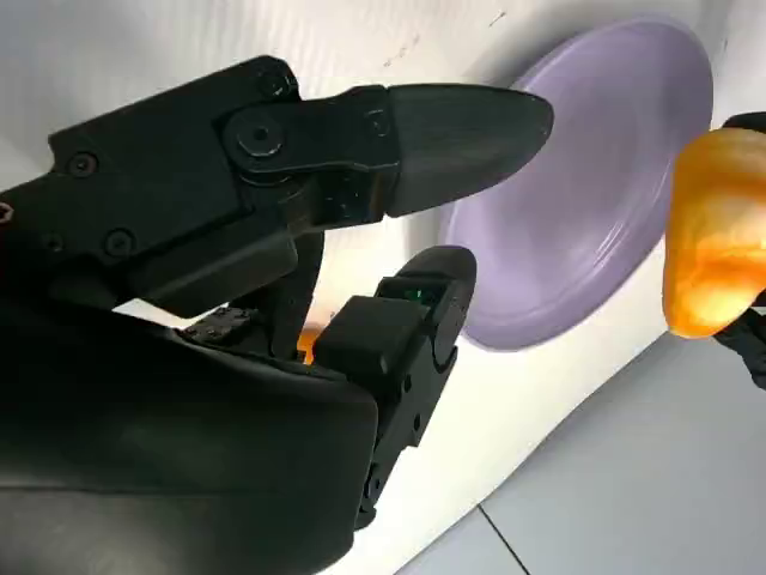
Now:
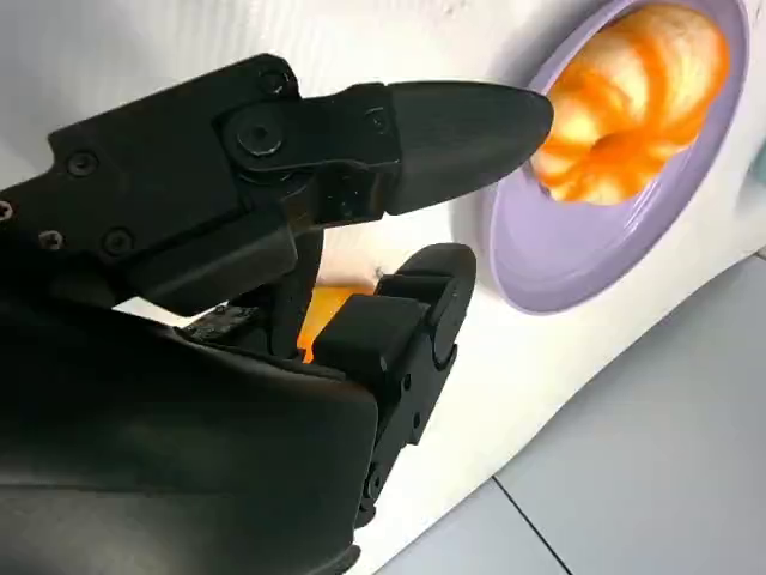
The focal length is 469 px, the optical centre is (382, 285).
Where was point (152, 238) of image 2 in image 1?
on the gripper
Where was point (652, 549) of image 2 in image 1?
out of view
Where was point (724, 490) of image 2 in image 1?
[712, 521]
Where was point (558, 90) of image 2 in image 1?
hidden
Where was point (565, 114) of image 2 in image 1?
hidden
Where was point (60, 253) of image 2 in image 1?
on the gripper
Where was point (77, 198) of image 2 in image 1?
on the gripper
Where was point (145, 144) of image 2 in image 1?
on the gripper
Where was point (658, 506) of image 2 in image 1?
[644, 537]
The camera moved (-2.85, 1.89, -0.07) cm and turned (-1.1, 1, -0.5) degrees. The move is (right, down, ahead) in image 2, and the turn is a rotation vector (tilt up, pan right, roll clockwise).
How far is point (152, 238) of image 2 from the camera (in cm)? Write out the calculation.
Match in image 1: it moves with the camera, so can't triangulate
Estimated depth ≈ 6.5 cm
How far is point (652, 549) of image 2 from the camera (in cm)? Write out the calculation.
Match in image 1: out of view, so can't triangulate
Estimated depth ≈ 42.7 cm
